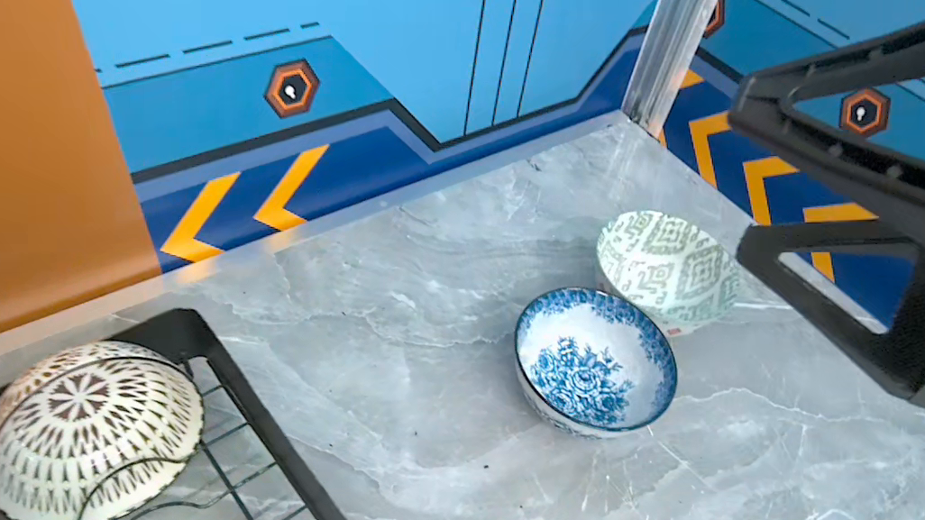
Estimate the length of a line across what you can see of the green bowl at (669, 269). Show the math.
Actual span ≈ 12.0 cm
Opposite edges: (610, 221), (726, 314)
Span in pixels = √((726 − 610)² + (314 − 221)²) = 149 px
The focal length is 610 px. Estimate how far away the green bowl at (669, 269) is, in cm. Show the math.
Distance from the camera = focal length × actual span ÷ span in pixels = 610 × 12.0 ÷ 149 = 49.1 cm
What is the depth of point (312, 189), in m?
0.566
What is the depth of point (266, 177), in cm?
52.9
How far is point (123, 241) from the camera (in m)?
0.488
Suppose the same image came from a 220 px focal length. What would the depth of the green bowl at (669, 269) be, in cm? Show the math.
Distance from the camera = focal length × actual span ÷ span in pixels = 220 × 12.0 ÷ 149 = 17.7 cm
